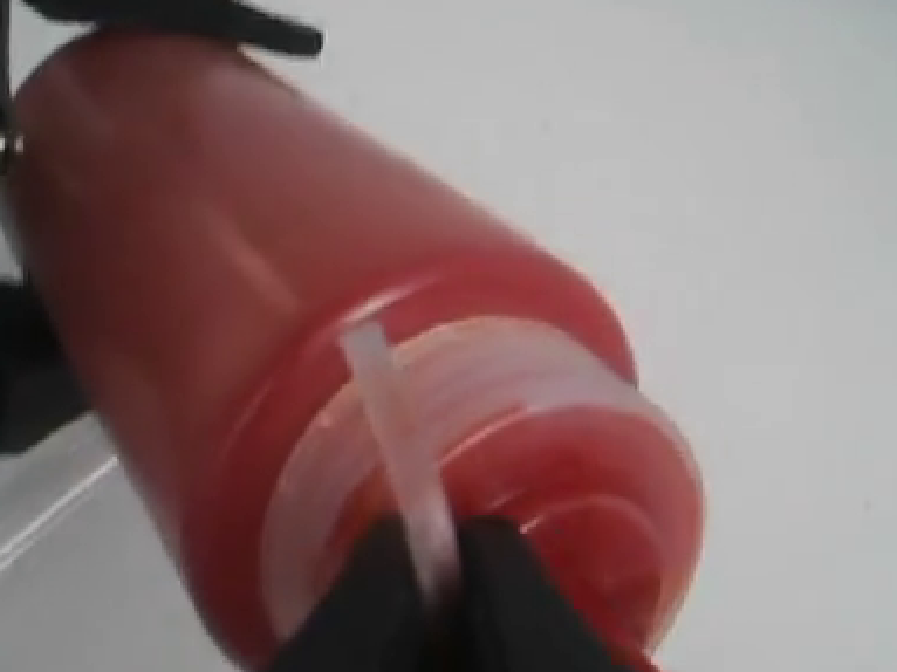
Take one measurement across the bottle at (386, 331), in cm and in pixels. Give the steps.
True size: about 6.2 cm
Edge pixels: (127, 466), (541, 252)
Apparent size = sqrt((541 - 127)^2 + (466 - 252)^2) = 466 px
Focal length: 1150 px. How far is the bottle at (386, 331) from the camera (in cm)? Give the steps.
Distance from the camera = focal length * true size / apparent size = 1150 * 6.2 / 466 = 15.3 cm
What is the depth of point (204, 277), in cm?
15.2
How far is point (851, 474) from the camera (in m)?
0.380
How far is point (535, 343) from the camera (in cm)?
13.8
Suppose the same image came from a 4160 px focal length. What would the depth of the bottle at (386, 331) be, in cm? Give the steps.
Distance from the camera = focal length * true size / apparent size = 4160 * 6.2 / 466 = 55.3 cm
